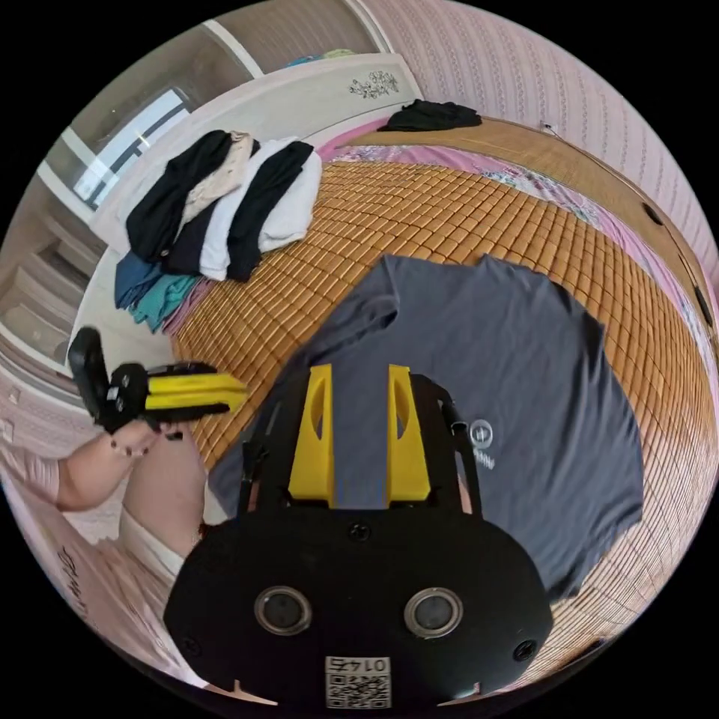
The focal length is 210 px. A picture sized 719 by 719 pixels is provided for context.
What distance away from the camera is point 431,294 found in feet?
0.891

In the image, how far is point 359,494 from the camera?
0.214 metres

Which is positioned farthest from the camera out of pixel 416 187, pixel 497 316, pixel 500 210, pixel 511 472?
pixel 416 187

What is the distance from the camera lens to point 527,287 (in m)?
0.228

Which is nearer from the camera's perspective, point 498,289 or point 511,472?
point 511,472

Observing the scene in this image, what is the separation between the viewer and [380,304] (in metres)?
0.289

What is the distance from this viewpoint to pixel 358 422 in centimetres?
24.4

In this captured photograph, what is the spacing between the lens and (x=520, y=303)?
0.744 ft

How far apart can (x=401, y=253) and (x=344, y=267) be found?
97mm

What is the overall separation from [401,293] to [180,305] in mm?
631

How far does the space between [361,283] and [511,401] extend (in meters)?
0.264

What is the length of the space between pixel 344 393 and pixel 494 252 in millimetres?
317

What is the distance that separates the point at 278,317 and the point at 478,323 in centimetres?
31.4

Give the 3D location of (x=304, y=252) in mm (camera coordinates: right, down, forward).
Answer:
(-108, -239, 396)

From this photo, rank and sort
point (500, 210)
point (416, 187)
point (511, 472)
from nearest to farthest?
point (511, 472)
point (500, 210)
point (416, 187)

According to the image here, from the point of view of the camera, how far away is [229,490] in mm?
272

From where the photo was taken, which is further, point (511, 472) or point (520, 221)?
point (520, 221)

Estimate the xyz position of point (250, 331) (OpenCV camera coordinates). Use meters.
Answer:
(-0.198, -0.068, 0.363)

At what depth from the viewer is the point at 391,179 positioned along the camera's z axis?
0.415 meters

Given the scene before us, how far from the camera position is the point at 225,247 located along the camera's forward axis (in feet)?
1.025

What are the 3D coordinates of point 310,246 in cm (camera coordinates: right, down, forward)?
(-9.7, -25.4, 39.7)

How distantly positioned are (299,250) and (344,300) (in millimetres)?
205

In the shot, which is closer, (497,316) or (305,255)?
(497,316)
